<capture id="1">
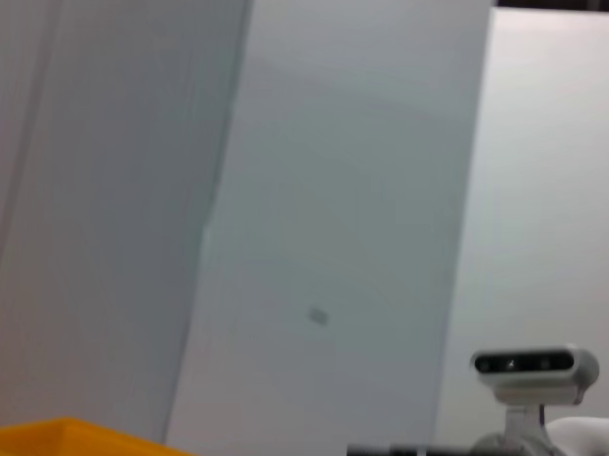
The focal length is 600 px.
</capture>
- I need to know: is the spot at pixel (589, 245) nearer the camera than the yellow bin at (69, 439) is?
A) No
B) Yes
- A
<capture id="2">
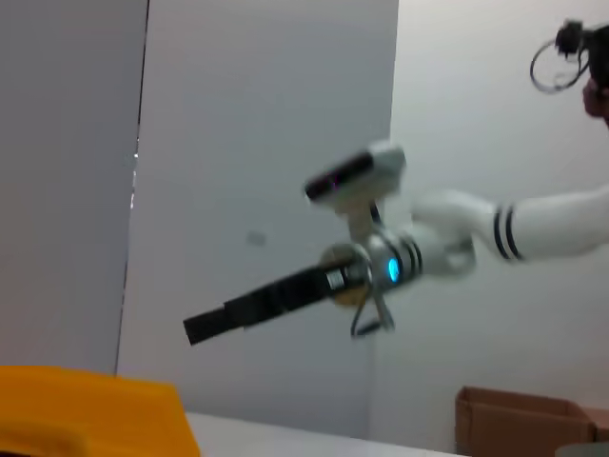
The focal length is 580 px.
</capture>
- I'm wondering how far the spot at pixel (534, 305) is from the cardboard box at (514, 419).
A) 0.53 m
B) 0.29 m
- A
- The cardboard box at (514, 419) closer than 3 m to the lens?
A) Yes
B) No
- A
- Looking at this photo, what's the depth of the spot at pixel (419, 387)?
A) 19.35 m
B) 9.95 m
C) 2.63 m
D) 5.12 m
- C
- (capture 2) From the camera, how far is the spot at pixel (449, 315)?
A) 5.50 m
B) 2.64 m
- B
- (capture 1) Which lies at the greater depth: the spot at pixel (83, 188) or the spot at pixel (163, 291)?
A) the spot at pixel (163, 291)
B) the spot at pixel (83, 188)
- A
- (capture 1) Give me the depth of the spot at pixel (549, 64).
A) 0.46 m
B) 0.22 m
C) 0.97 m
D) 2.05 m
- D
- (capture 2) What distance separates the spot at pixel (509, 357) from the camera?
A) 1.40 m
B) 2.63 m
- B
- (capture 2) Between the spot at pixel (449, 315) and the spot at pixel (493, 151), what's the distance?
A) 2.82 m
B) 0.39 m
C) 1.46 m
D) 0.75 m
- D
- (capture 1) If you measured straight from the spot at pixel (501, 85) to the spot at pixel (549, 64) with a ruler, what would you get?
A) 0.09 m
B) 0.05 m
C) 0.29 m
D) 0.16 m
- C
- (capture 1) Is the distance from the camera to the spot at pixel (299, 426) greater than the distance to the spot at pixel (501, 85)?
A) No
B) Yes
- A
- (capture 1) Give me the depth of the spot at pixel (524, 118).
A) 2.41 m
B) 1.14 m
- A
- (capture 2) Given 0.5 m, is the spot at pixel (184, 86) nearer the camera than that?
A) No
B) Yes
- A
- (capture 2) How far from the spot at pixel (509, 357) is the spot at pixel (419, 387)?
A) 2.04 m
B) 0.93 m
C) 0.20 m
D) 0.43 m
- D
